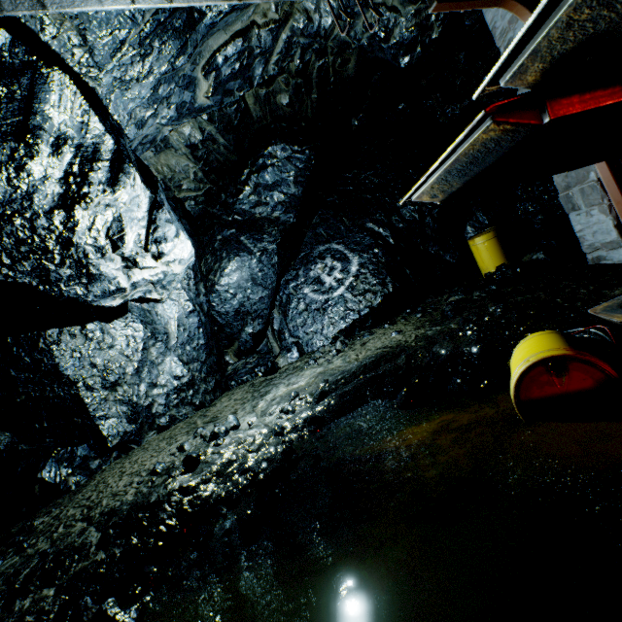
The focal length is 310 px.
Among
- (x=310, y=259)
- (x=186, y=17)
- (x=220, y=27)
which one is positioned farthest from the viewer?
(x=310, y=259)

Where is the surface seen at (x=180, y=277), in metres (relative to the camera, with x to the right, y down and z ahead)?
(-2.55, -0.66, 6.08)

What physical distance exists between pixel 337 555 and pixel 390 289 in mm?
6923

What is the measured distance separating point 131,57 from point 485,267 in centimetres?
861

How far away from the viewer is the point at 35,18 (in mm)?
3012

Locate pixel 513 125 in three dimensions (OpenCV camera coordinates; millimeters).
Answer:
(1241, -1134, 1905)

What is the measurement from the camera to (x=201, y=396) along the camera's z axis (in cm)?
773

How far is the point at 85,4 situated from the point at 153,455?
5.74 m

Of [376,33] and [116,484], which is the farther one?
[376,33]

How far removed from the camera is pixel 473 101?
7738 mm

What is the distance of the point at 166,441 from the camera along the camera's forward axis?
19.3ft

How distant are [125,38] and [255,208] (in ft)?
18.7

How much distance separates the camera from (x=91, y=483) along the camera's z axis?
5121mm

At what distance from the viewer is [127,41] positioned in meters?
3.69

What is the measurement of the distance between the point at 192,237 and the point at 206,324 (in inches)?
94.0

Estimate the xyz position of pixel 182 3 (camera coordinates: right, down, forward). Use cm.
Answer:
(-94, -225, 228)

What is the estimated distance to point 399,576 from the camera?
1.96m

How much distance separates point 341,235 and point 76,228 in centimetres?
720

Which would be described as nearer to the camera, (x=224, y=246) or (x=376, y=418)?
(x=376, y=418)

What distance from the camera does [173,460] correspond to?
15.7 ft

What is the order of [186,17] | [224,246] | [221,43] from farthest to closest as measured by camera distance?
[224,246] > [221,43] > [186,17]

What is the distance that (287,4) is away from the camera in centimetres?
496

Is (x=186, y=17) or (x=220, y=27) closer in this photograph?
(x=186, y=17)
